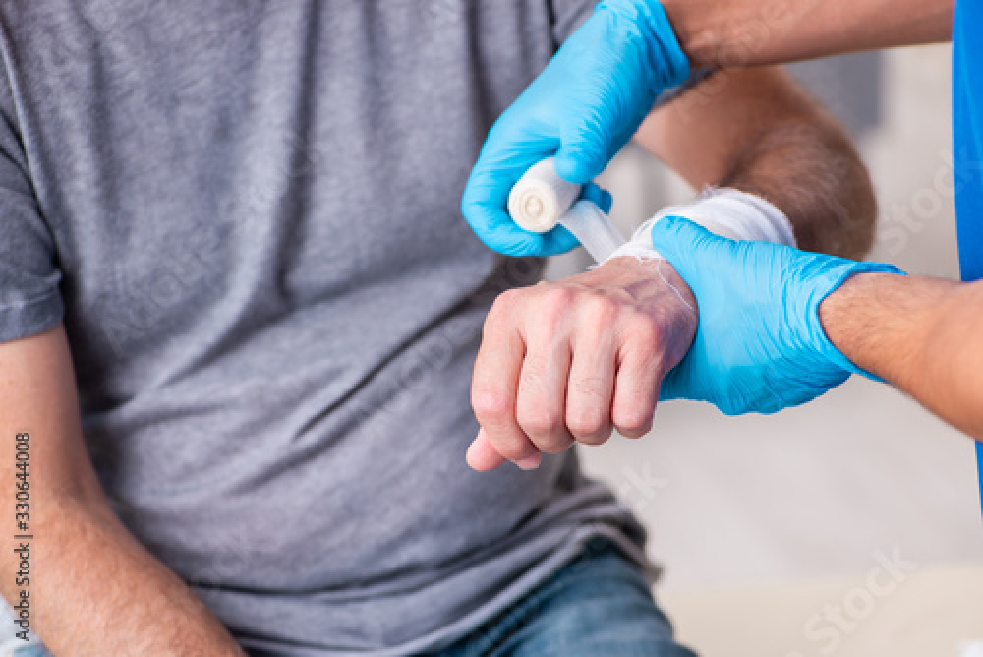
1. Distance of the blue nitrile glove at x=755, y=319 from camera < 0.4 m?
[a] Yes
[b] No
[b] No
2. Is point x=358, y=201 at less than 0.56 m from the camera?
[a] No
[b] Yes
[a] No
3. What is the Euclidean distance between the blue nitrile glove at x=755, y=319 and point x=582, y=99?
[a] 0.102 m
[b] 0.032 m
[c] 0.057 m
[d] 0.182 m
[d] 0.182 m
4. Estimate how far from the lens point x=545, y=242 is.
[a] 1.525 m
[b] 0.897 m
[b] 0.897 m
